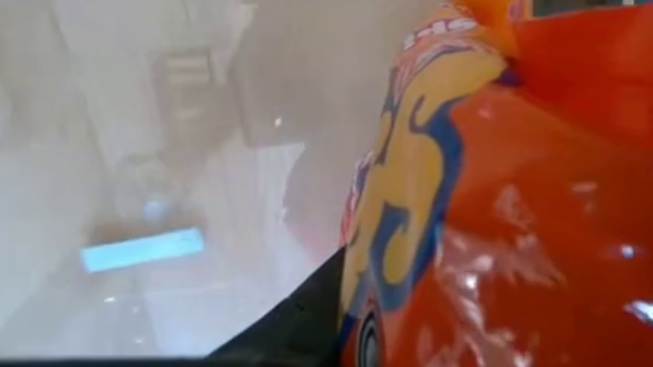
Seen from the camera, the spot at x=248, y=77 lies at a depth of 0.16 m.
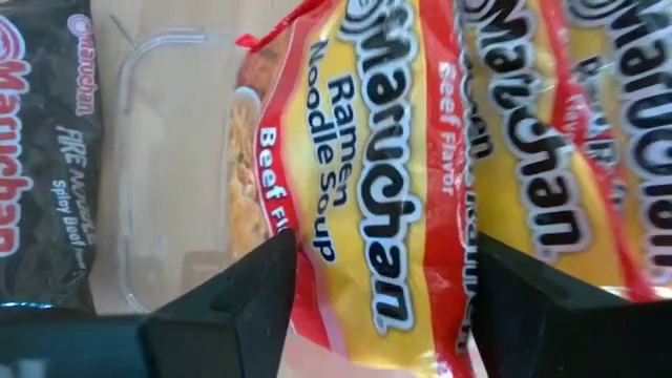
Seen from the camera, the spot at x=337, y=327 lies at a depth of 0.09 m.
